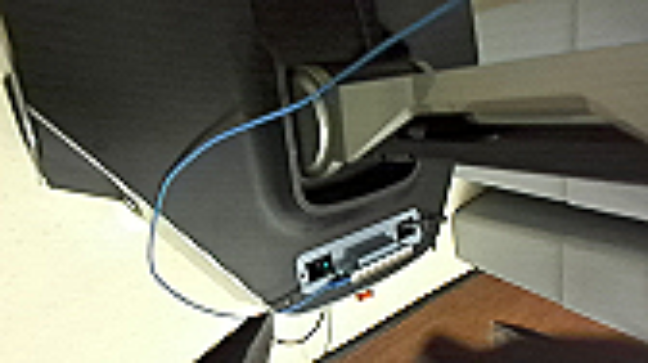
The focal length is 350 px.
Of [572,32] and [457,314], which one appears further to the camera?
[457,314]

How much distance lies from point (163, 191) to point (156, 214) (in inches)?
0.94

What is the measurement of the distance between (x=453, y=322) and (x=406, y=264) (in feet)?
2.917

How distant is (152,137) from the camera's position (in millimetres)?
346

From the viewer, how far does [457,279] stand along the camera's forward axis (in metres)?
1.247

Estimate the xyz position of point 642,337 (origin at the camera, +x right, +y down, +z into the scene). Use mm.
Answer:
(746, 366, 820)

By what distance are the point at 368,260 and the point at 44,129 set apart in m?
0.370

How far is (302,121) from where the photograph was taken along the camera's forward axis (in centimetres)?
36.5

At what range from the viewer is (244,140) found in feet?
1.256

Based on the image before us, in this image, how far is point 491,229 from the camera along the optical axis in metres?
1.066

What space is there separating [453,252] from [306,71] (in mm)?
1014

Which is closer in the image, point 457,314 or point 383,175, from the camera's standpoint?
point 383,175

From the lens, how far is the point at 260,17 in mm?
427

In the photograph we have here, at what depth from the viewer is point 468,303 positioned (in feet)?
4.269

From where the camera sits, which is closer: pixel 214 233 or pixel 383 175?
pixel 214 233

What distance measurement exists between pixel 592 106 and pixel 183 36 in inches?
13.87

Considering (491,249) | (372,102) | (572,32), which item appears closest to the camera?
(372,102)

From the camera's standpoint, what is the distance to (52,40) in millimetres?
313

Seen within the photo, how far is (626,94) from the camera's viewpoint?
0.177 m

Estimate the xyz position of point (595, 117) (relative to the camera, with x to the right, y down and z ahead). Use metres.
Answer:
(0.165, -0.039, 0.212)

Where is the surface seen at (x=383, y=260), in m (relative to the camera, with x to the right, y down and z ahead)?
(0.080, 0.105, 0.467)

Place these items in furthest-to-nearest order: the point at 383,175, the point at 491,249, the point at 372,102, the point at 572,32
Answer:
1. the point at 491,249
2. the point at 572,32
3. the point at 383,175
4. the point at 372,102

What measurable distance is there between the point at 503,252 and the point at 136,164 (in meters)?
1.041
